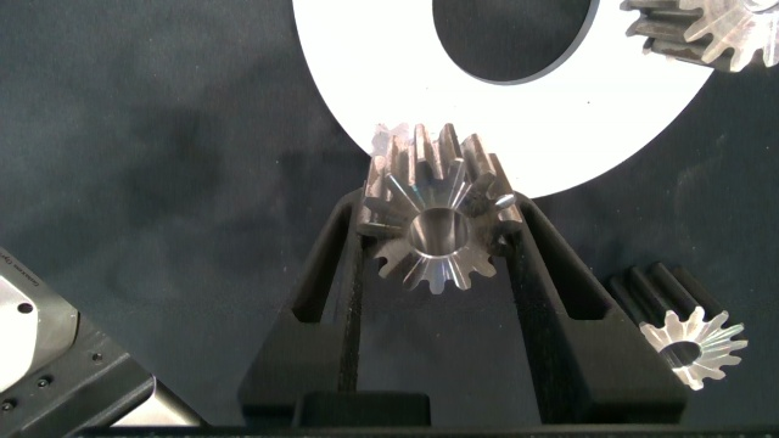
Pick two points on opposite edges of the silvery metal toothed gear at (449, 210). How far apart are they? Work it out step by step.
Actual size ≈ 3.9 cm
Endpoints: (364, 192), (519, 225)
Size in the image = √((519 − 364)² + (225 − 192)²) = 158 px
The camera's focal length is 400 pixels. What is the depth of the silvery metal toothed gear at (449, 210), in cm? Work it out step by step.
Depth = focal length × actual size ÷ size in the image = 400 × 3.9 ÷ 158 = 9.9 cm
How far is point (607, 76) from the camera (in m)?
0.13
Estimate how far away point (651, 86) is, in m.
0.13
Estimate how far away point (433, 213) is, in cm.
10.3
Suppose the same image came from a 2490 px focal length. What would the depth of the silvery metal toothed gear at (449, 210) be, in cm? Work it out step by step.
Depth = focal length × actual size ÷ size in the image = 2490 × 3.9 ÷ 158 = 61.5 cm
